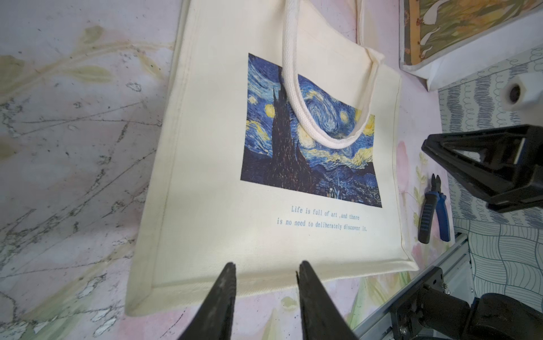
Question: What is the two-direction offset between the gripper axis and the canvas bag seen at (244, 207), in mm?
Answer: left by 23 mm, then down by 27 mm

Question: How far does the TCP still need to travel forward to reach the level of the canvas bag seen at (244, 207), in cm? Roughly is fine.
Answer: 8 cm

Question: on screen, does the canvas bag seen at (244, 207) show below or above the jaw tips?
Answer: above

